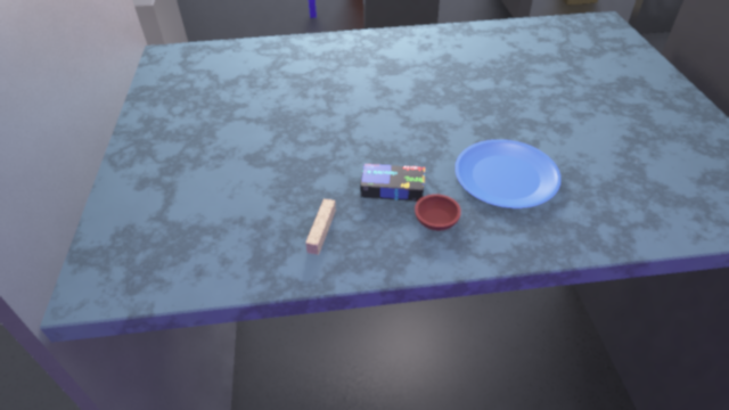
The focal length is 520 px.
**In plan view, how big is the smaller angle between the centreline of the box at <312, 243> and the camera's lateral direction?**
Roughly 77°.

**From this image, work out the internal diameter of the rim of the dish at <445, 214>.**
Roughly 4.8 cm.

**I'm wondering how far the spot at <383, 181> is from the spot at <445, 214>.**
Roughly 8.7 cm.

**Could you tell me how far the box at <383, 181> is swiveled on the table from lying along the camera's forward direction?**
Roughly 82°.

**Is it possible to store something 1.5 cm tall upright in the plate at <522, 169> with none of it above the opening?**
No.

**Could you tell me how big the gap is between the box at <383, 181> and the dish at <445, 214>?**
Roughly 0.7 cm.

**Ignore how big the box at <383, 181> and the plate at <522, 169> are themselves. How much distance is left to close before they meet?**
Roughly 4.1 cm.

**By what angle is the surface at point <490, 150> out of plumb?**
Roughly 70°.

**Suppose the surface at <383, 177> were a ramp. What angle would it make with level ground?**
Roughly 0°.

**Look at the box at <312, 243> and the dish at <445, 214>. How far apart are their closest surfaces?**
Roughly 9.7 cm.

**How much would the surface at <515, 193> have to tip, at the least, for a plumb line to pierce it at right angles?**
Roughly 1°.

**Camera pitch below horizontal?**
Roughly 45°.

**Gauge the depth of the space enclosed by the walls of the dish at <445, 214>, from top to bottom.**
Roughly 1.5 cm.

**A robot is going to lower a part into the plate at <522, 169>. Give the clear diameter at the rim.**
Roughly 12.6 cm.

